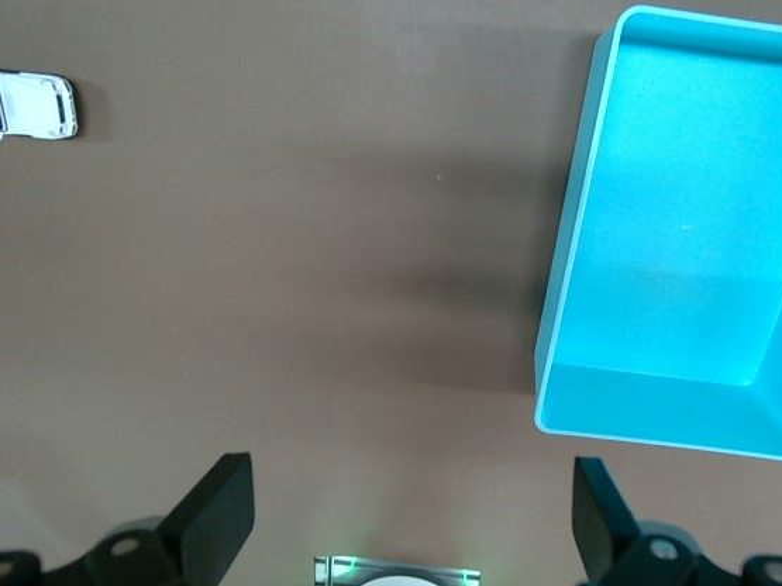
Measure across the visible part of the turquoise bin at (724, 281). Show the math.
Actual span ≈ 32.1 cm
Edges: (699, 448), (757, 22)
Span in the image = √((757 - 699)² + (448 - 22)²) = 430 px
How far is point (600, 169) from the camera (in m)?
0.47
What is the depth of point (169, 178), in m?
0.48
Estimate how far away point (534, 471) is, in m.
0.58
